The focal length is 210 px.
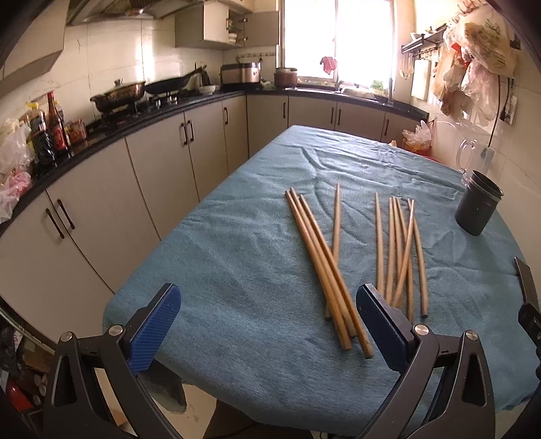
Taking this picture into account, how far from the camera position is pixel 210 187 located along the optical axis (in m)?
1.380

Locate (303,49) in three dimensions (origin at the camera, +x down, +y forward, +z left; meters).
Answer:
(-1.770, 1.508, -0.351)

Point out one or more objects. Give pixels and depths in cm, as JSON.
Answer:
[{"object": "blue tablecloth", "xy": [237, 270], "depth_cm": 20.4}]

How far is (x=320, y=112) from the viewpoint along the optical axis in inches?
53.55

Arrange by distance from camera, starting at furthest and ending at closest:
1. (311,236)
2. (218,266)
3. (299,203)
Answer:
(299,203)
(311,236)
(218,266)

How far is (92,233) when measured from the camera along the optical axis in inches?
23.26

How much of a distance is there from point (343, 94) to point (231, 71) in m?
0.893

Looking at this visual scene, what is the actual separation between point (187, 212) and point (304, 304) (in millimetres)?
1168

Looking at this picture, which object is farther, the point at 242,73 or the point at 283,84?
the point at 283,84

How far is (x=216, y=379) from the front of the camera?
12.0cm

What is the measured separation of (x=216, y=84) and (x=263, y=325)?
199.4 cm

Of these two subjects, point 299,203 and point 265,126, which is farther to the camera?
point 265,126

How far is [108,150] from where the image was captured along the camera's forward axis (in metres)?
0.579

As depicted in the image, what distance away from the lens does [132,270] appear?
33.08 inches

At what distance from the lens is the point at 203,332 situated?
0.493ft

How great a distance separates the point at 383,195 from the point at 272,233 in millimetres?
224

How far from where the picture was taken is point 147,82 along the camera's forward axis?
1055 millimetres

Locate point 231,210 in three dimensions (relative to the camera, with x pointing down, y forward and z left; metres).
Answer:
(-0.020, 0.278, 0.051)
